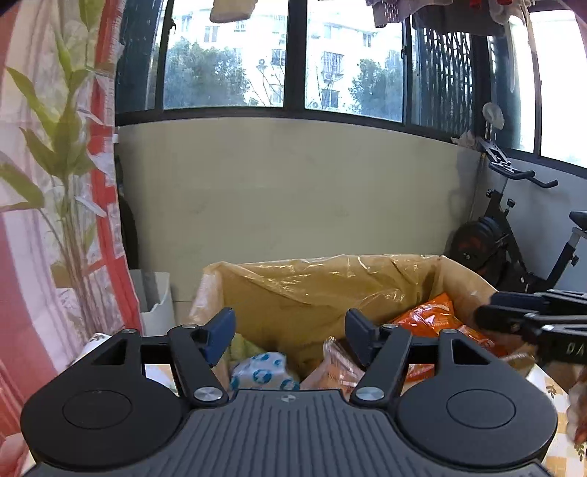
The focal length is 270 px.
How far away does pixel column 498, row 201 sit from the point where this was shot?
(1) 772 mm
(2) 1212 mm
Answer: (2)
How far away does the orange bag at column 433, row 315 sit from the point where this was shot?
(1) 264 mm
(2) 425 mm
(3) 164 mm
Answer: (1)
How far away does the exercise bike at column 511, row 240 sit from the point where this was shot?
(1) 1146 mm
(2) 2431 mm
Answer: (1)
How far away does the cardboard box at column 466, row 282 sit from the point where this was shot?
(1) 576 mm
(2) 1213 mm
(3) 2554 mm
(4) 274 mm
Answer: (4)
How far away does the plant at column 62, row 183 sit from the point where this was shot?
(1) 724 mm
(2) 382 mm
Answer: (2)
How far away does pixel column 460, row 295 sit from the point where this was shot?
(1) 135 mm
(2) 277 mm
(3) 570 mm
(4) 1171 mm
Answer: (2)
